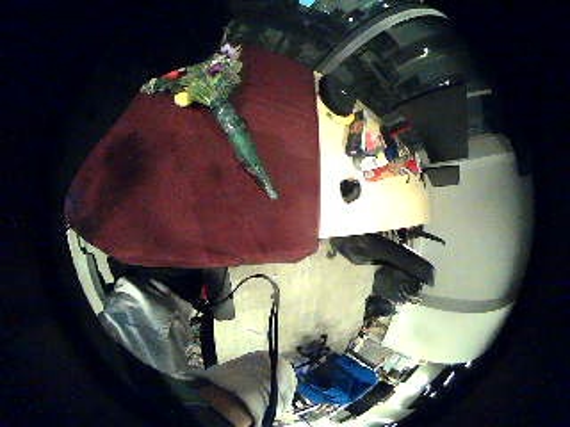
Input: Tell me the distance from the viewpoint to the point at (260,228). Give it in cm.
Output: 30.6 cm
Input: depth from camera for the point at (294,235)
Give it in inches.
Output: 13.6 in
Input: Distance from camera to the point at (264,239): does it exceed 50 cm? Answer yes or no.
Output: no
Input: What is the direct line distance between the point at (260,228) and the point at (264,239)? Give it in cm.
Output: 2.7 cm
